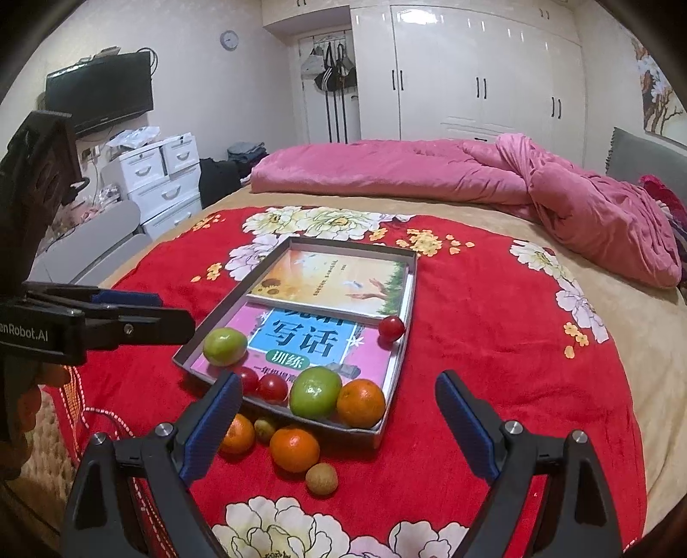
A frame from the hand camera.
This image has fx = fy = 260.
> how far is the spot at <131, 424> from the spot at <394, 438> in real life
28.2 cm.
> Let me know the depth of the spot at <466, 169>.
65.0 cm.
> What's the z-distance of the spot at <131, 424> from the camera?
20.0 cm.
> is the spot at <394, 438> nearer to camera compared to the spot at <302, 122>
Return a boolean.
True
